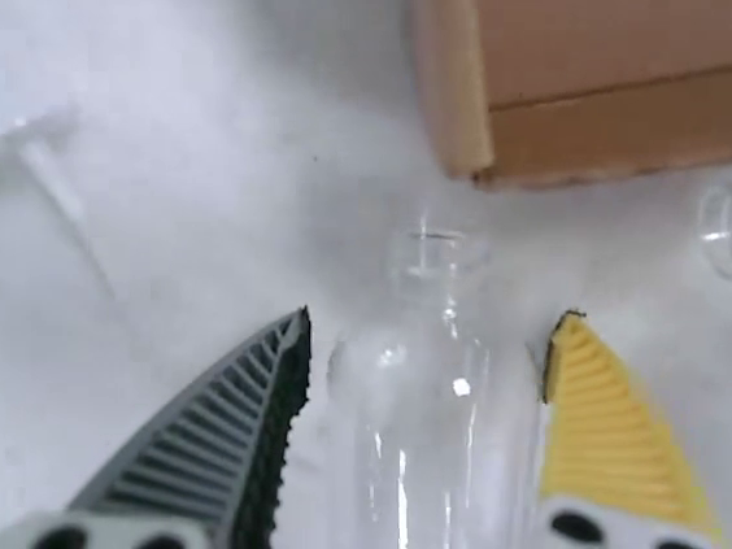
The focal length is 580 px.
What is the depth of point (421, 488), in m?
0.142
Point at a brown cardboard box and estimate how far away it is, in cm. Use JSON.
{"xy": [587, 52], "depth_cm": 11.6}
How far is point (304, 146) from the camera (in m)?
0.124
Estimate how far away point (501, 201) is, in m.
0.126
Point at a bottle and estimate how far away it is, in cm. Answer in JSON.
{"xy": [412, 392], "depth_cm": 13.4}
